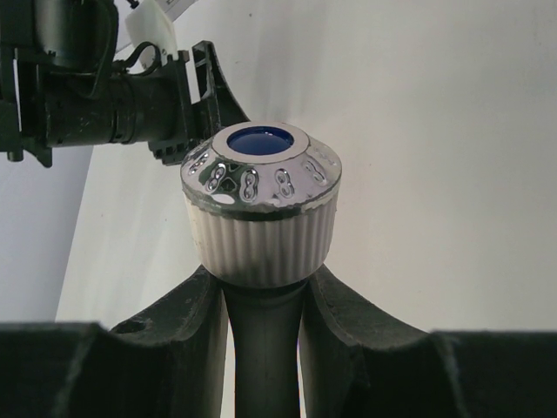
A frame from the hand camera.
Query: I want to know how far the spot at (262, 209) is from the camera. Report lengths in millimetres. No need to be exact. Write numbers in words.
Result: seventy-eight millimetres
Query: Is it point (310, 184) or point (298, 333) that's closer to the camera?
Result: point (310, 184)
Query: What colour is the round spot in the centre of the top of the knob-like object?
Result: Dark blue
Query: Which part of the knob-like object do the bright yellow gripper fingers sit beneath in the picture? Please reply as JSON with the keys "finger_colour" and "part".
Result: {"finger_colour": "black, not bright yellow", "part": "the ridged white lower part"}
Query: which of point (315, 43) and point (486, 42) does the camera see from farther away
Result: point (315, 43)
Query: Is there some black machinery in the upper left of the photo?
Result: Yes, there is.
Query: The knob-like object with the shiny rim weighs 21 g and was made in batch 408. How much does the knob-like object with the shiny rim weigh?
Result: 21 g
